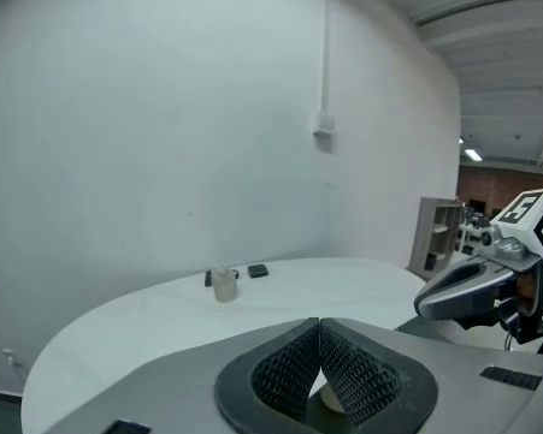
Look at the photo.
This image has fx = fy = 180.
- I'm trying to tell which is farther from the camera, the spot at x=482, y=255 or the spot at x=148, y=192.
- the spot at x=148, y=192
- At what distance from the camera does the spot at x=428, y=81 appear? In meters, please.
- about 0.933 metres
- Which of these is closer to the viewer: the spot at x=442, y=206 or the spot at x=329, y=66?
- the spot at x=329, y=66
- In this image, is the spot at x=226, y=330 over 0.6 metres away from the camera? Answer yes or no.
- no
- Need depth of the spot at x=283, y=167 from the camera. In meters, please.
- about 0.716 metres
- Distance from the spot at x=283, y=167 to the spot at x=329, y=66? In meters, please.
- about 0.537 metres
